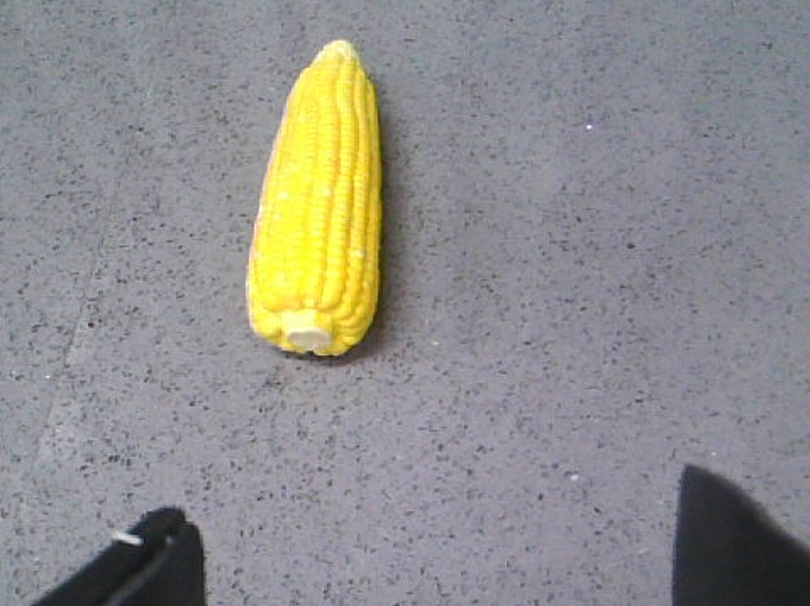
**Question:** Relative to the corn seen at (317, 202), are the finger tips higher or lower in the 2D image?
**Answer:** lower

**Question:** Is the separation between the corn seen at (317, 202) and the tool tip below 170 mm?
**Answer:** no

